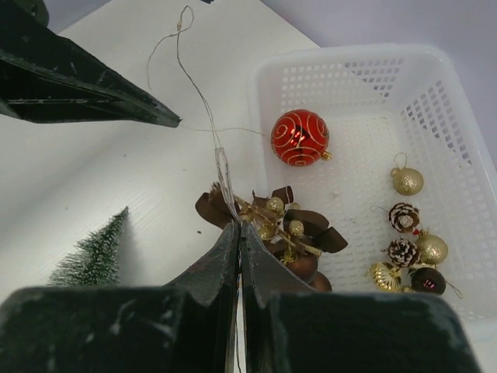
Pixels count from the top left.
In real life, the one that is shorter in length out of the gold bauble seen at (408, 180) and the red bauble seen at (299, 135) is the gold bauble.
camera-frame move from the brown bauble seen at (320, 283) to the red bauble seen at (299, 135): 20 mm left, 178 mm up and 31 mm forward
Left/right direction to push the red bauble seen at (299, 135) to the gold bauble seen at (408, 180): right.
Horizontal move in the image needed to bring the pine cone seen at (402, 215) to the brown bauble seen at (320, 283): left.
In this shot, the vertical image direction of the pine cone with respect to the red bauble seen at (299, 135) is down.
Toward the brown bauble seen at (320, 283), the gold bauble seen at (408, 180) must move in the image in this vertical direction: down.
